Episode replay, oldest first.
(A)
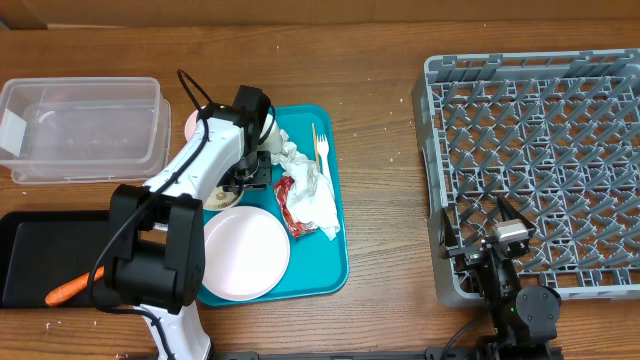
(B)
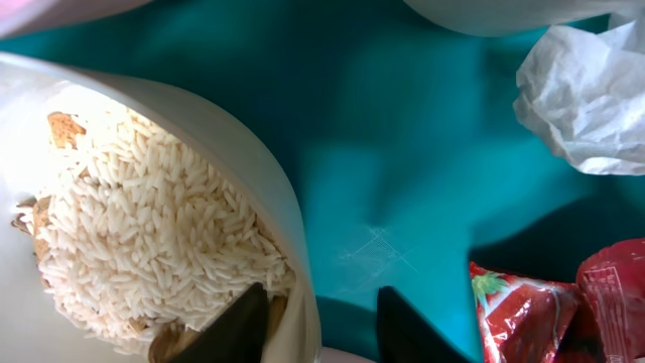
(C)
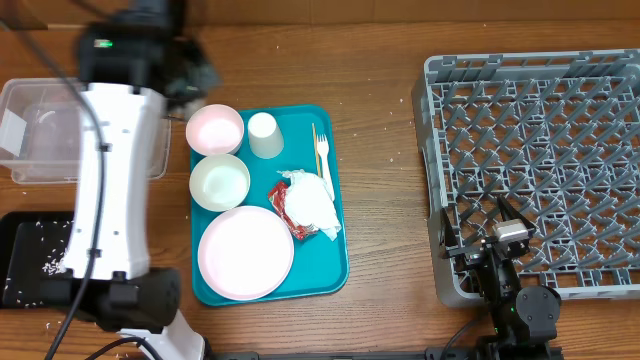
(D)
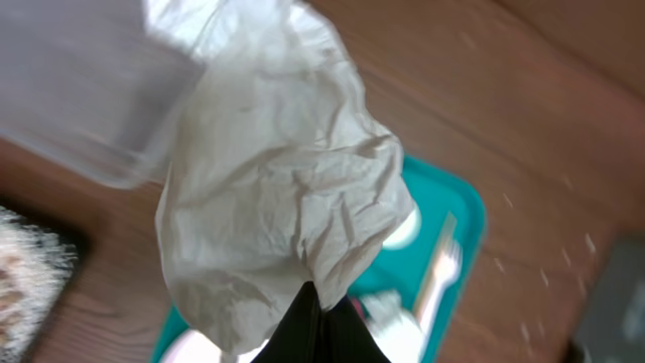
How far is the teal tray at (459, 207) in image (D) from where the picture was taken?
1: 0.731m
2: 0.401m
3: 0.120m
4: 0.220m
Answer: 2
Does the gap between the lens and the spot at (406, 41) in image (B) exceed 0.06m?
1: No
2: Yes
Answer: 2
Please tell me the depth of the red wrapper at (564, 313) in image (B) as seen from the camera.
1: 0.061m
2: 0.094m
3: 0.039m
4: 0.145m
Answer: 2
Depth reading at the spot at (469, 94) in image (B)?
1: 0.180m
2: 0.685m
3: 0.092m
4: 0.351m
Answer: 3
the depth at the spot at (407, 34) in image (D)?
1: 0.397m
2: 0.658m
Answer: 1
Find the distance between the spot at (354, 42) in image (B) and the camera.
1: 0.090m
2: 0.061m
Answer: 1
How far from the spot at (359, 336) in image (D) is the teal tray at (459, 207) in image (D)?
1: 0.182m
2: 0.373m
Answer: 2
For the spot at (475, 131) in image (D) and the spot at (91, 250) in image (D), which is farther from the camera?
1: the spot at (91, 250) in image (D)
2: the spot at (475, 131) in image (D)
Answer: 2
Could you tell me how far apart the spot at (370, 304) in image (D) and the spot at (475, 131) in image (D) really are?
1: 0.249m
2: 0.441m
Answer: 1
